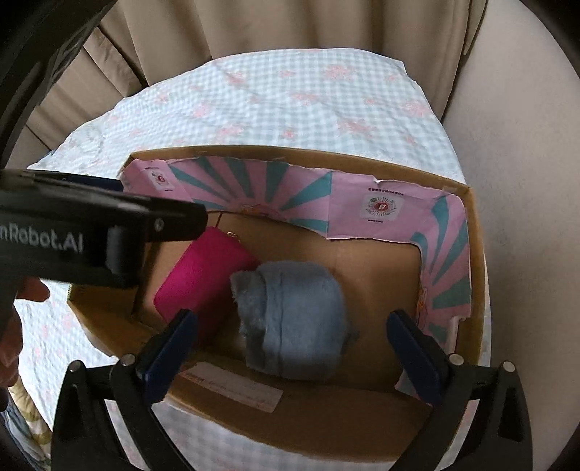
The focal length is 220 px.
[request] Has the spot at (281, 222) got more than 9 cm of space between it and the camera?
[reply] Yes
